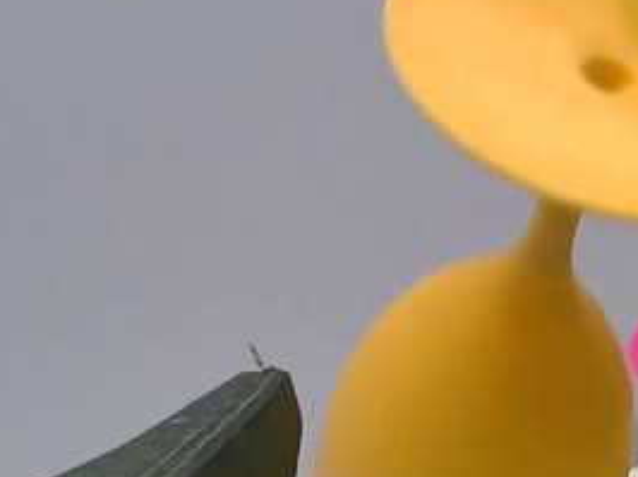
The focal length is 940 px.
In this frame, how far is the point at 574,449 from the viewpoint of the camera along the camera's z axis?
19.0 cm

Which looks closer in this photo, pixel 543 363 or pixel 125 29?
pixel 543 363

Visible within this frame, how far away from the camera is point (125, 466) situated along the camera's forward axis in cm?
10.6

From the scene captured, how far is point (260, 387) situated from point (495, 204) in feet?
2.098

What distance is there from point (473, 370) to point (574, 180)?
0.066 meters

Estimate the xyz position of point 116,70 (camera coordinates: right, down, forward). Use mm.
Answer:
(-126, -106, 640)

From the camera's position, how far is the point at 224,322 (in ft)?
2.311

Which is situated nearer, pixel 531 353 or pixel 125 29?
pixel 531 353

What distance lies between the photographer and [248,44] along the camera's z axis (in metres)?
0.663

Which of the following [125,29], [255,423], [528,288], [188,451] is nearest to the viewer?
[188,451]

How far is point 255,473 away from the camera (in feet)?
0.428

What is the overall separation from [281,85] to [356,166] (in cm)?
8.1

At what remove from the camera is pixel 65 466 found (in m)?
0.692

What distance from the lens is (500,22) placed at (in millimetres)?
153

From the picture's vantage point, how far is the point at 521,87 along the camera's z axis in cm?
14.4

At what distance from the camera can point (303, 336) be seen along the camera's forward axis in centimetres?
72.8

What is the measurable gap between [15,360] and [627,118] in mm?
585

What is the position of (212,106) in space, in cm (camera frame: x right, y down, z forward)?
(-6.9, -8.8, 66.5)

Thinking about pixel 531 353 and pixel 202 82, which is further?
pixel 202 82

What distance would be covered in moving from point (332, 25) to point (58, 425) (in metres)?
0.336

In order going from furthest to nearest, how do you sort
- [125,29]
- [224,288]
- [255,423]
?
[224,288] → [125,29] → [255,423]

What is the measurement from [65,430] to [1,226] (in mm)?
149

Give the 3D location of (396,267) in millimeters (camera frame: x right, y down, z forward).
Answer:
(62, 23, 740)
